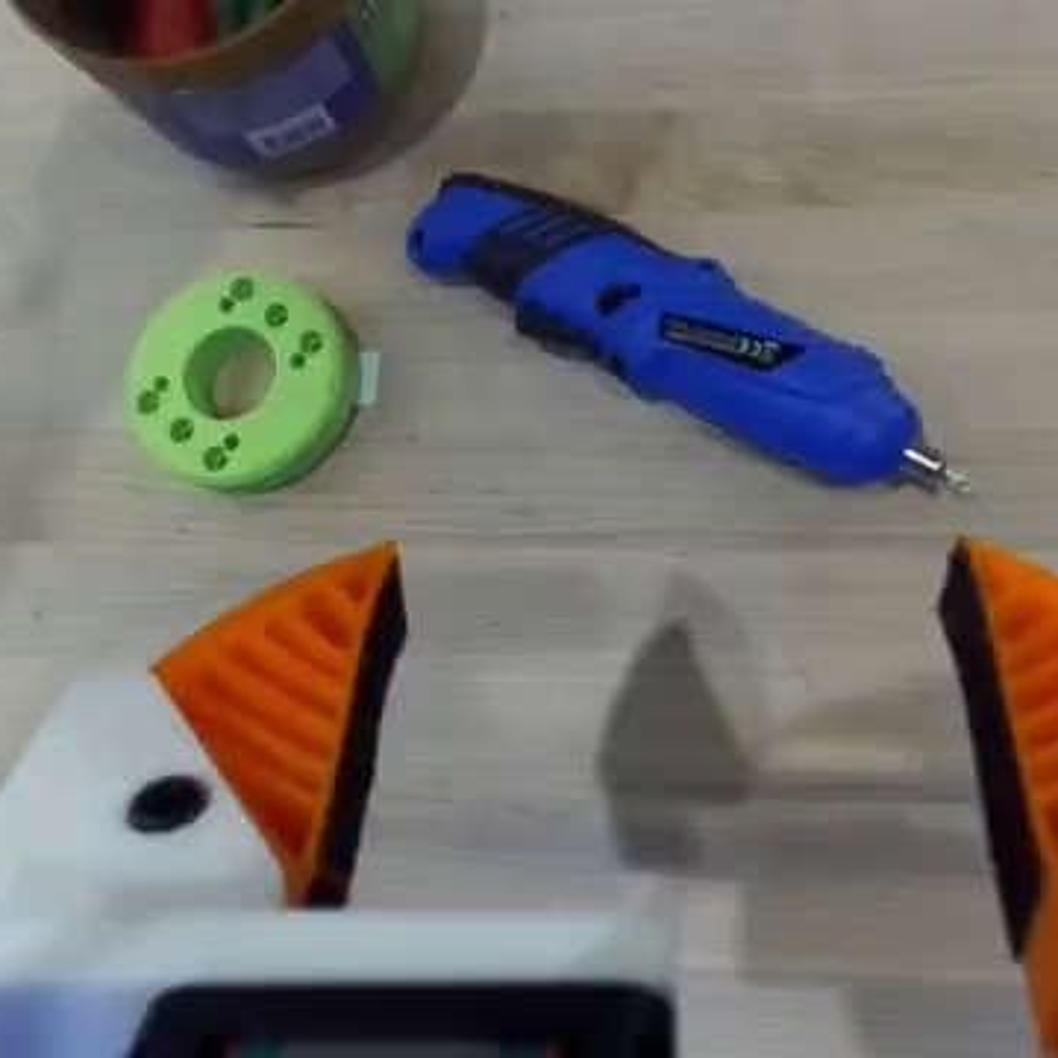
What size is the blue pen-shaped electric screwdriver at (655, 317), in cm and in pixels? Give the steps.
Real size ≈ 21.3 cm
Edges: (430, 205), (946, 462)
Apparent size = √((946 − 430)² + (462 − 205)²) = 576 px
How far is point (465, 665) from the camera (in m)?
0.405
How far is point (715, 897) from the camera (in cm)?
37.7
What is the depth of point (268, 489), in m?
0.426
